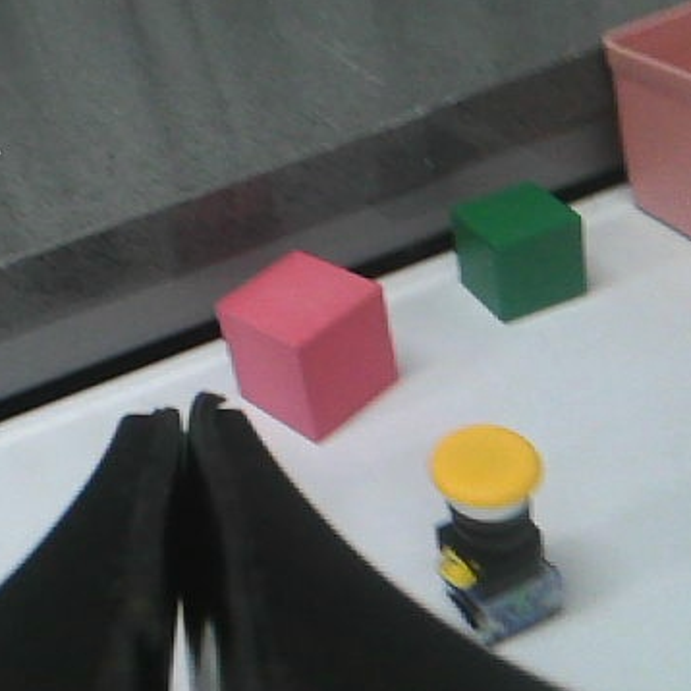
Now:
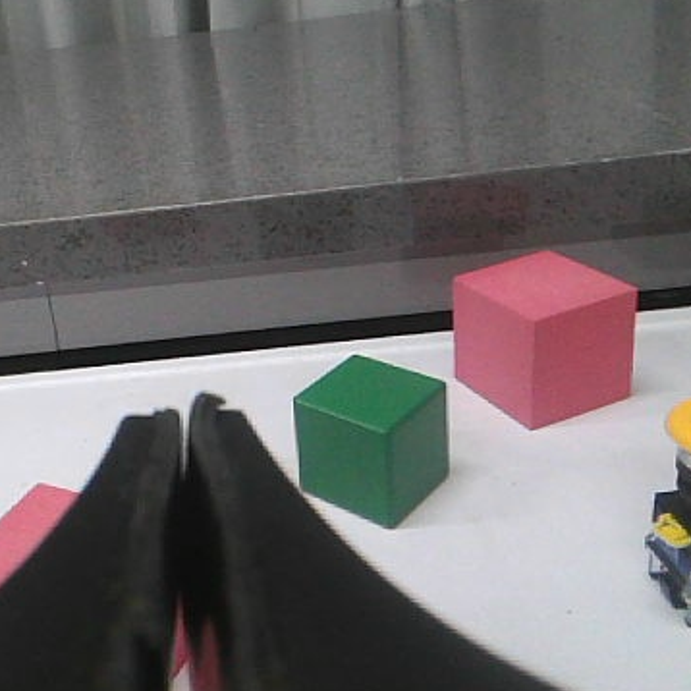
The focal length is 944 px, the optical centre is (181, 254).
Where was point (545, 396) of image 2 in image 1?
[322, 409]
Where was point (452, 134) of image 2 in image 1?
[186, 134]
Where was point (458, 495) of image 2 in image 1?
hidden
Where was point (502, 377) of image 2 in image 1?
[281, 394]
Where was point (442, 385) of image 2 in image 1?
hidden
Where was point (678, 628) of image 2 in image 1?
hidden
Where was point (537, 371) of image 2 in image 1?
[310, 388]
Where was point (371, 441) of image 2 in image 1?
hidden
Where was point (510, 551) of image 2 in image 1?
hidden
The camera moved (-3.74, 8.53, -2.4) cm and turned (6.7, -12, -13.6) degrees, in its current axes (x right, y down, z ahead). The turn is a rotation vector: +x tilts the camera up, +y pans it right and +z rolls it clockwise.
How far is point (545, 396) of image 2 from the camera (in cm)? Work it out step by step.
Same point in image 1: (322, 409)
Lens distortion: small
Without the rotation = (322, 409) rotated by (-6.7, 12, 13.6) degrees = (481, 592)
Shift in y = 592 − 396 = 196 px
Pixels from centre = 592 − 254 = 338 px
Depth = (focal length × move down − pixels from centre × move ahead) / shift = (944 × 8.53 − 338 × (-2.4)) / 196 = (8052.32 − (-811.2)) / 196 = 8863.52 / 196 = 45.2 cm
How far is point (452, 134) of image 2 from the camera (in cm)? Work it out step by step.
Same point in image 1: (186, 134)
Lens distortion: small
Without the rotation = (186, 134) rotated by (-6.7, 12, 13.6) degrees = (400, 271)
Shift in y = 271 − 134 = 137 px
Pixels from centre = 271 − 254 = 17 px
Depth = (focal length × move down − pixels from centre × move ahead) / shift = (944 × 8.53 − 17 × (-2.4)) / 137 = (8052.32 − (-40.8)) / 137 = 8093.12 / 137 = 59.1 cm
